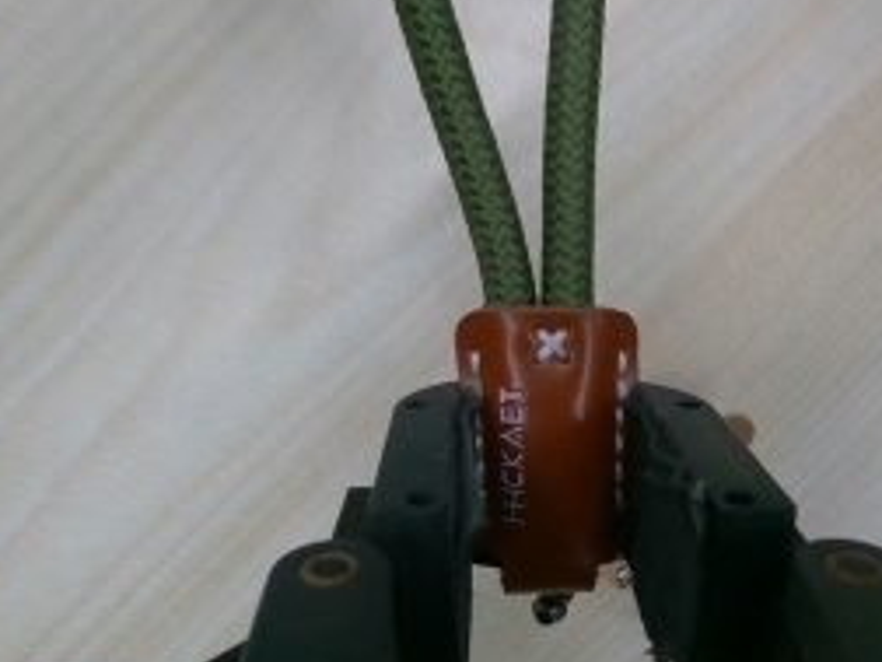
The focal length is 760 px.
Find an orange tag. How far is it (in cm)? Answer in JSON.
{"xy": [544, 359], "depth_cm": 9.2}
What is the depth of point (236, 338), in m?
0.164
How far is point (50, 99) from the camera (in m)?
0.163
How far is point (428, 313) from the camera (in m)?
0.164
